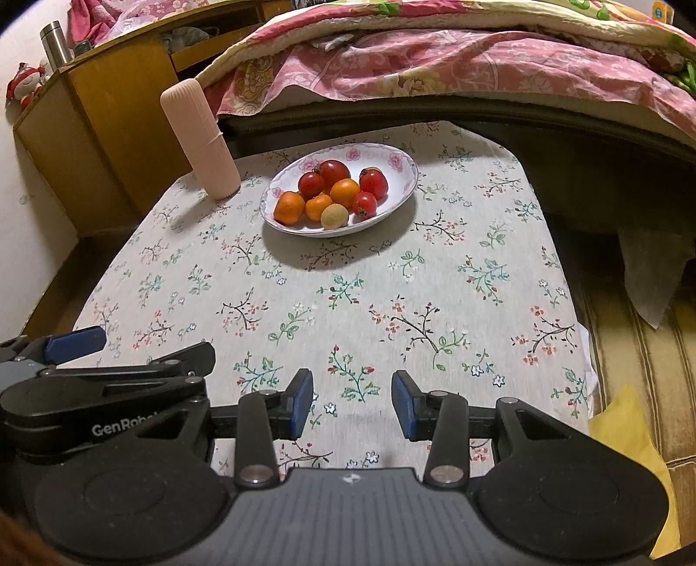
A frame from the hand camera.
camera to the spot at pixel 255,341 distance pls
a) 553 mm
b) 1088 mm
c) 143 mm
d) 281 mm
d)
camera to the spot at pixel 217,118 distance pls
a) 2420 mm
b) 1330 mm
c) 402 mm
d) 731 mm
c)
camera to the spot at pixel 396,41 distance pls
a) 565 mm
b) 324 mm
b)
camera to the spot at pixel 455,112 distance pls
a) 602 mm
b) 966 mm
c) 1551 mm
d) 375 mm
d)
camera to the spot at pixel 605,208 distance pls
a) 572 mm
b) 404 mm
b)
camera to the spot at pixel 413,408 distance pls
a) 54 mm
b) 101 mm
b)
